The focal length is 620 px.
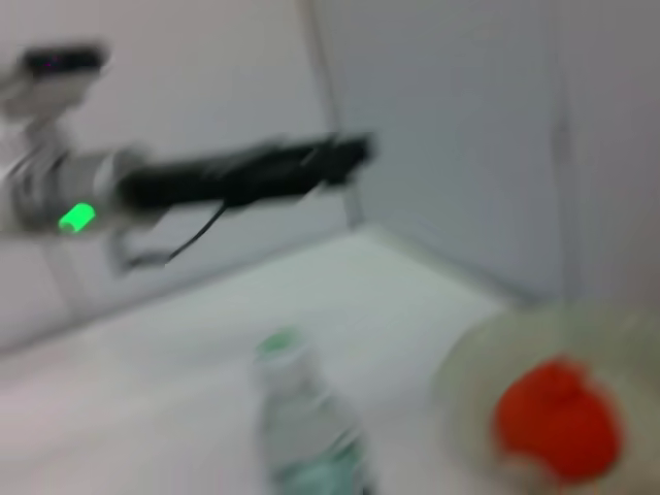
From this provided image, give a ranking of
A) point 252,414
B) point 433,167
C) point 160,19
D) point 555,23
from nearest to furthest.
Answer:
point 555,23
point 252,414
point 433,167
point 160,19

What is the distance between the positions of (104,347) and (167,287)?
0.517 feet

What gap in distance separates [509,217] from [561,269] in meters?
0.079

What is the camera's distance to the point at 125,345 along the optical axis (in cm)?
87.8

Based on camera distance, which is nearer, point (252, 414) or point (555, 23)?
point (555, 23)

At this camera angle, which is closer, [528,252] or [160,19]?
[528,252]

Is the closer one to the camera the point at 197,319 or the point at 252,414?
the point at 252,414

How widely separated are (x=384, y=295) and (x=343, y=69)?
32.9 centimetres

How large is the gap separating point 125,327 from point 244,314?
20.1cm

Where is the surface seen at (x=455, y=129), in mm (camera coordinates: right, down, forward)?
(131, -133, 695)

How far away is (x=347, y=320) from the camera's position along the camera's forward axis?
76.6 centimetres

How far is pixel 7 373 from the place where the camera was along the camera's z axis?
2.895 ft

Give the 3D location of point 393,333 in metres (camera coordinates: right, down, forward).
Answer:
(0.064, 0.097, 0.713)

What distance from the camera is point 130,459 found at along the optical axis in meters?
0.647

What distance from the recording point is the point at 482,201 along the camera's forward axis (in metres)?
0.706

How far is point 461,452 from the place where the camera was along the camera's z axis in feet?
1.663

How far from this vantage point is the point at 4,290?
3.129 feet

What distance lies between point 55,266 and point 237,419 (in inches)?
18.79

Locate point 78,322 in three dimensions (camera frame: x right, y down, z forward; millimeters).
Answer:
(-412, 117, 1004)

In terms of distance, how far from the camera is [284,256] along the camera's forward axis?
3.306ft

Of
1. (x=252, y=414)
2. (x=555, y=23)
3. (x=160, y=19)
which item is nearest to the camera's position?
(x=555, y=23)

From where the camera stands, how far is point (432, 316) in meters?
0.731

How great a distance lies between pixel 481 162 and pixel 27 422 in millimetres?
611
